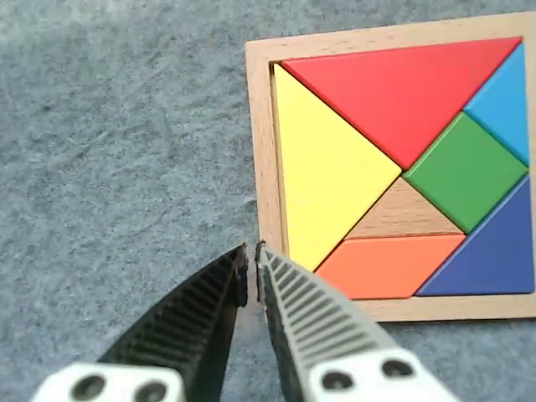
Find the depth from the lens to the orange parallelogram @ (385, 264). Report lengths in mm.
About 155 millimeters from the camera.

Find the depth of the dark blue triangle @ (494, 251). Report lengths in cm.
Somewhere near 15.2 centimeters.

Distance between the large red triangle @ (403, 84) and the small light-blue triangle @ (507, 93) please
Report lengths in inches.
About 1.6 inches apart.

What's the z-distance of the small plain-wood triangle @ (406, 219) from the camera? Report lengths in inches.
Estimated at 6.0 inches.

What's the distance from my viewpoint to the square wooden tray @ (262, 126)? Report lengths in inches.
6.3 inches from the camera.

